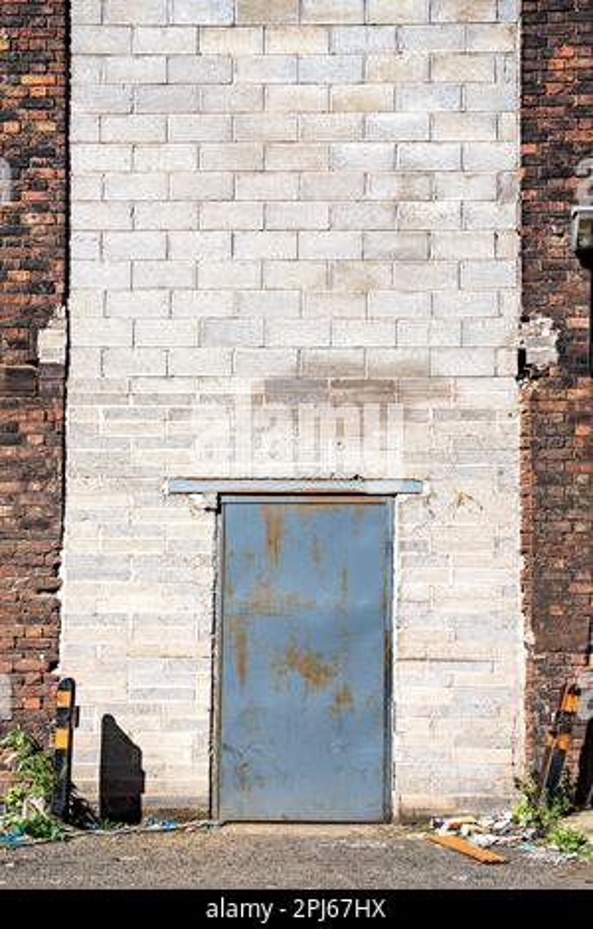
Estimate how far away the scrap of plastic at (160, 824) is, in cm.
1008.6
